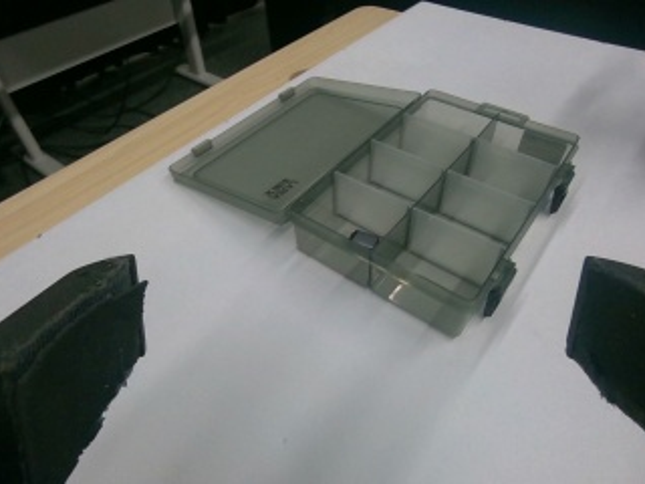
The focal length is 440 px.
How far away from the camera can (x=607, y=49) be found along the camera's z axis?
20.62 inches

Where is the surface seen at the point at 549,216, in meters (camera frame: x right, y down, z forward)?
(0.175, -0.019, 0.339)

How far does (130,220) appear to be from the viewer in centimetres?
34.4

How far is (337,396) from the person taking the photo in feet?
0.81

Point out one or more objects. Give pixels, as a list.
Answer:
- box (438,206)

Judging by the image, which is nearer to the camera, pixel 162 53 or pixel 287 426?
pixel 287 426

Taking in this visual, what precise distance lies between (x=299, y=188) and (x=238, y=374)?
0.14 meters

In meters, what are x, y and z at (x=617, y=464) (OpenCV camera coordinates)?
(0.149, 0.113, 0.221)

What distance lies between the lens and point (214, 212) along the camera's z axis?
1.146 ft

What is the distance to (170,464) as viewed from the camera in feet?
0.74

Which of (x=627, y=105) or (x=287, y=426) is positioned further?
(x=627, y=105)

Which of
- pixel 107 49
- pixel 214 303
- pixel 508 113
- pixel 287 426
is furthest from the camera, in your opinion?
pixel 107 49

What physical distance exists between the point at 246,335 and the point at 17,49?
5.206ft

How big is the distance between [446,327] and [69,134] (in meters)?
1.77

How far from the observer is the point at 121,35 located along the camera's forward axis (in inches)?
63.63

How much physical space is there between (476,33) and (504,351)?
45.8 centimetres

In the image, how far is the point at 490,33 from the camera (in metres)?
0.56

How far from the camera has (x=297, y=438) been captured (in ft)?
0.76
